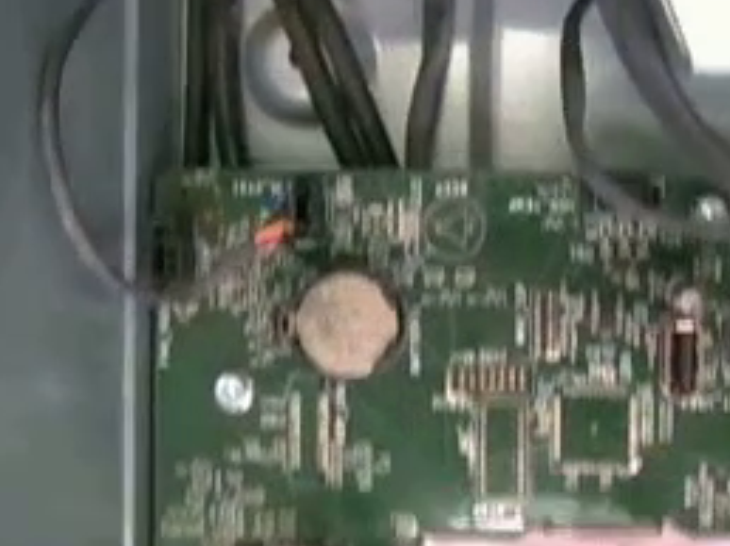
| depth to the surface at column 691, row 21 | 134 mm |
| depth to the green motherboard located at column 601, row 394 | 219 mm |
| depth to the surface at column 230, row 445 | 234 mm |
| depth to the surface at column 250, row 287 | 232 mm |
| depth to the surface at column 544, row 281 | 221 mm |
